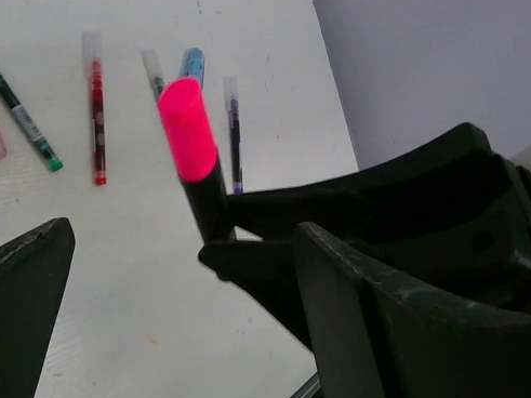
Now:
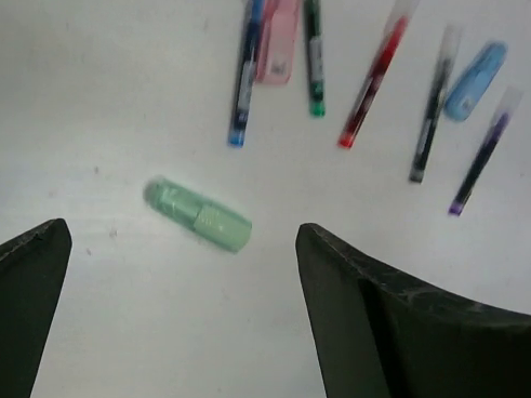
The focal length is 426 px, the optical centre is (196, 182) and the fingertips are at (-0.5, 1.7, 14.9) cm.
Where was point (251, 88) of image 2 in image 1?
out of view
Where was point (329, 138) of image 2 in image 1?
[81, 183]
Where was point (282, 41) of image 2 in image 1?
out of view
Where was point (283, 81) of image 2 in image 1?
[1, 155]
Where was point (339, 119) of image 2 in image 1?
[82, 163]
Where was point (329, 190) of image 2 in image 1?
[109, 227]
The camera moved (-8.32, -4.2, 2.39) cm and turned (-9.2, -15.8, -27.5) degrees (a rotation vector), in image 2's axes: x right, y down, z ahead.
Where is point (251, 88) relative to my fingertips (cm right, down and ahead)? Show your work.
Same point in image 1: out of view, so can't triangulate
Estimated depth: about 29.6 cm
Right of the camera = (x - centre x) * depth / focal length = (251 - 196) * 29.6 / 426 = 3.8 cm
Down from the camera = (y - centre y) * depth / focal length = (88 - 182) * 29.6 / 426 = -6.5 cm
Offset = (right, down, depth) - fingertips = (3.8, -6.5, 29.6) - (-0.5, 1.7, 14.9) = (4.3, -8.2, 14.7) cm
Would closing now pinch that exact spot? no
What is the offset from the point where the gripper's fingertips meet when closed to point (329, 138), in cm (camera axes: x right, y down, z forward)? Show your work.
Same point in image 1: (81, 183)
Lens distortion: small
Corrected for the turn = (81, 183) rotated by (9.2, 15.8, 27.5) degrees = (224, 92)
Parallax in x = 224 - 329 = -105 px
Pixels from centre = 224 - 196 = 28 px
Depth = (focal length * move right - pixels from centre * move ahead) / parallax = (426 * (-8.32) - 28 * 2.39) / (-105) = (-3544.32 - 66.92) / (-105) = -3611.24 / (-105) = 34.4 cm
Right of the camera = (x - centre x) * depth / focal length = (329 - 196) * 34.4 / 426 = 10.7 cm
Down from the camera = (y - centre y) * depth / focal length = (138 - 182) * 34.4 / 426 = -3.6 cm
Offset = (right, down, depth) - fingertips = (10.7, -3.6, 34.4) - (-0.5, 1.7, 14.9) = (11.2, -5.3, 19.5) cm
Would closing now pinch that exact spot? no
